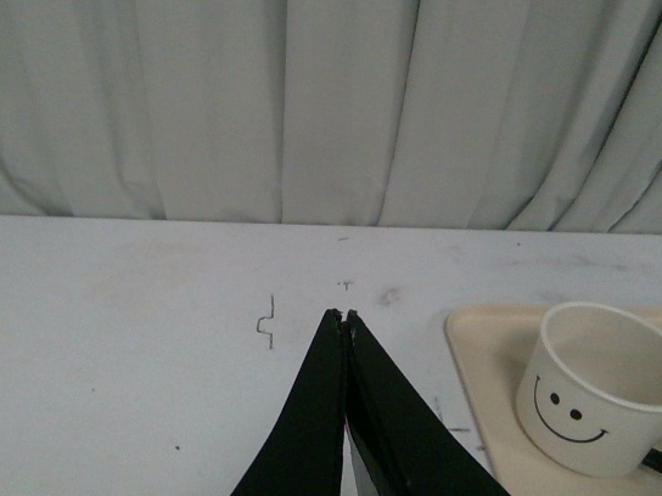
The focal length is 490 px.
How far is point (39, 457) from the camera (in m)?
0.341
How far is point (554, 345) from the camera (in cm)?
36.0
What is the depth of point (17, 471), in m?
0.332
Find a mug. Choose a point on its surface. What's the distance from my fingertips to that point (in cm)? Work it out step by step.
Where the fingertips would meet: at (330, 313), depth ≈ 10.2 cm
Mug: at (596, 393), depth ≈ 28.7 cm
Forward = object depth − fingertip depth = 28.7 − 10.2 = 18.5 cm
Right of the fingertips ≈ 17.6 cm
Down from the fingertips ≈ 8.8 cm
Total distance = √(forward² + right² + down²) = √(18.5² + 17.6² + 8.8²) = 27.0 cm
